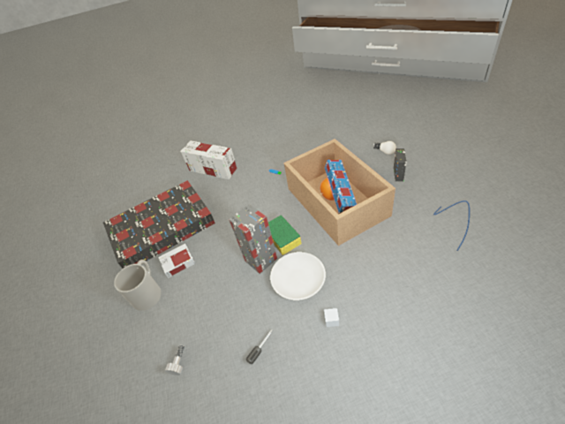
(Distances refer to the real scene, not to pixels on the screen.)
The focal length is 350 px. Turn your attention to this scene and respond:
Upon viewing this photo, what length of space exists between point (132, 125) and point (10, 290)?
87.6cm

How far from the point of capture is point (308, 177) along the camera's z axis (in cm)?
123.5

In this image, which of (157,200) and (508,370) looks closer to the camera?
(508,370)

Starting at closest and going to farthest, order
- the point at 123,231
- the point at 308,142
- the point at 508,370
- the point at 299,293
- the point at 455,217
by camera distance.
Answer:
the point at 508,370 → the point at 299,293 → the point at 455,217 → the point at 123,231 → the point at 308,142

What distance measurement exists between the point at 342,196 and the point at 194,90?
116.5 cm

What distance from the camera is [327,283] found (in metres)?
0.973

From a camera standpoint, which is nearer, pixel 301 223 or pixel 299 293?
pixel 299 293

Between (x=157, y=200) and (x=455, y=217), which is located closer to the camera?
(x=455, y=217)

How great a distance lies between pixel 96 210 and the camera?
4.292ft

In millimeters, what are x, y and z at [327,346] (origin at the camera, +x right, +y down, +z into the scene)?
(110, 325, 857)

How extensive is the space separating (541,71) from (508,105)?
1.034 feet

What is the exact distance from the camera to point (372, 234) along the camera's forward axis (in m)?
1.061

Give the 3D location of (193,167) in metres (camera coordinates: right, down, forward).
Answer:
(-0.340, -0.171, 1.359)

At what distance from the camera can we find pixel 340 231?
1008 millimetres

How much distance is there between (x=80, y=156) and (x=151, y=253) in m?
0.762

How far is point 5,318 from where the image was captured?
1043 millimetres

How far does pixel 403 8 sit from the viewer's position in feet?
4.711

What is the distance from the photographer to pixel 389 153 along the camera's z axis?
1.270 m

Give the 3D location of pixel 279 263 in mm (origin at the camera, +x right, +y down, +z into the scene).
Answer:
(-9, 146, 1006)

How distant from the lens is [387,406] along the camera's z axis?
754 millimetres

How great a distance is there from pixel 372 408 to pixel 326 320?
0.208 metres

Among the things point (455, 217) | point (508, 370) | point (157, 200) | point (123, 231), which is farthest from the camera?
point (157, 200)

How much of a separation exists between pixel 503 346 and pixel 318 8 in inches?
58.13
